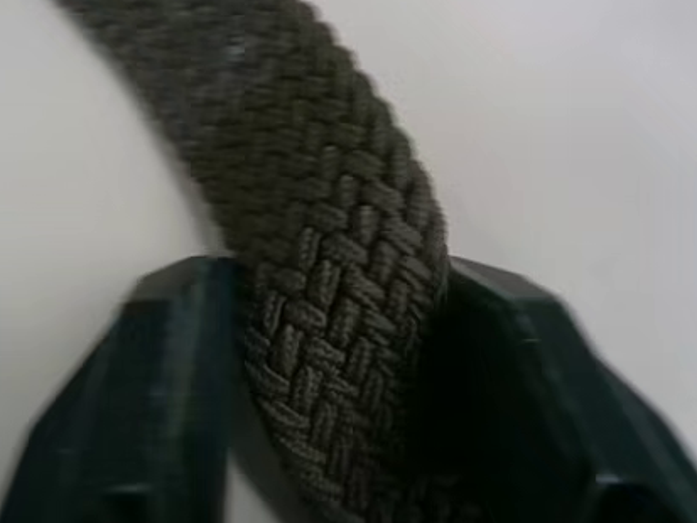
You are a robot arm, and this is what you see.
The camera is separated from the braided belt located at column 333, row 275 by 3 in.
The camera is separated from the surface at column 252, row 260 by 3 in.
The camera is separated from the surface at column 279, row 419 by 3 in.
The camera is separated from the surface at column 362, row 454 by 3 in.
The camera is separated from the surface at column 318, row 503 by 3 in.
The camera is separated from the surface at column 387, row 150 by 3 in.
